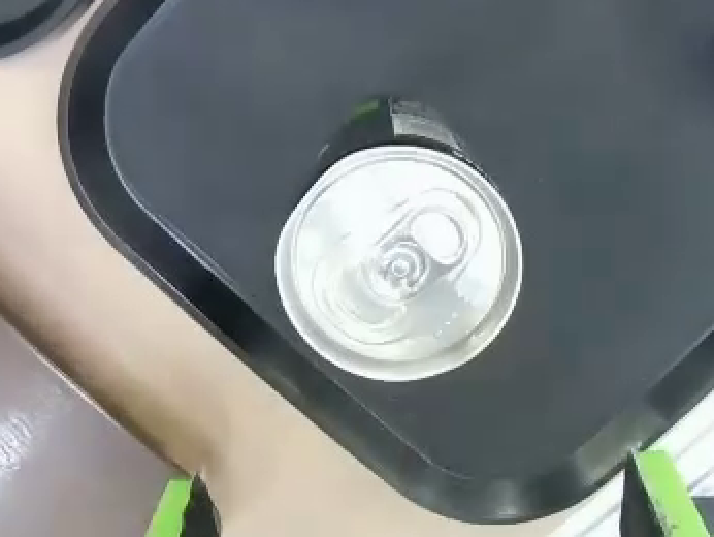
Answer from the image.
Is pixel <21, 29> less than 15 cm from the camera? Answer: No
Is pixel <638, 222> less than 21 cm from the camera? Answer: No
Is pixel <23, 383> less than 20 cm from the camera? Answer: No
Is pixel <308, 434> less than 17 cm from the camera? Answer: No
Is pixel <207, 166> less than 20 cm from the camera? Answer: No
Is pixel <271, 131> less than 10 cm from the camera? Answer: No
